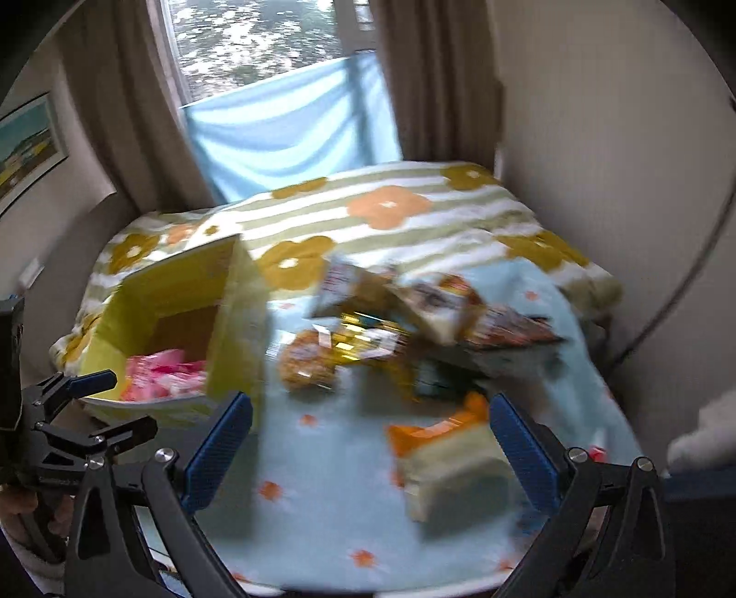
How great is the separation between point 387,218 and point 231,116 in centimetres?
103.6

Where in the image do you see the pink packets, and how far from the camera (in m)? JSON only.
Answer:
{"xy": [161, 375], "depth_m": 0.322}

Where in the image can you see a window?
(258, 46)

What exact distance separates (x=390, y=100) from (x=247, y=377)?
4.164ft

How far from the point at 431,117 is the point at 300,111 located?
0.647m

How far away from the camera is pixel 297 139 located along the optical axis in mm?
1246

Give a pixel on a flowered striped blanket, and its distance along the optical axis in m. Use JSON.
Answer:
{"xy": [391, 216], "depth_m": 0.897}

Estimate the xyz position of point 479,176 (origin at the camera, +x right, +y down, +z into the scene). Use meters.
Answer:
(0.461, -0.567, 1.010)

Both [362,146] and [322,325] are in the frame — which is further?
[362,146]

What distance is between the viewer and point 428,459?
0.732 ft

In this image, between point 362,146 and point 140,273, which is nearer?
point 140,273

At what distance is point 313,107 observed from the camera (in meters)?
1.127

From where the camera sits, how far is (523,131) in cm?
85.7

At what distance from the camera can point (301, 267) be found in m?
0.804

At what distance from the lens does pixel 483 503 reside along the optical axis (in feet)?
0.717

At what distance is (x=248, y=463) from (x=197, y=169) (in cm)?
149.8

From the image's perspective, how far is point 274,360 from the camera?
37.8cm

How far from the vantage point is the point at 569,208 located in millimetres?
752

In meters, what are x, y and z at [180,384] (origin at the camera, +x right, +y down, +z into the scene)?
(-0.249, 0.094, 0.309)

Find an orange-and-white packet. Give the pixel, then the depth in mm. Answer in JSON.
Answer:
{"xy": [451, 456], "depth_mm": 219}

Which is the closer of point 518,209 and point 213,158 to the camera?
point 518,209
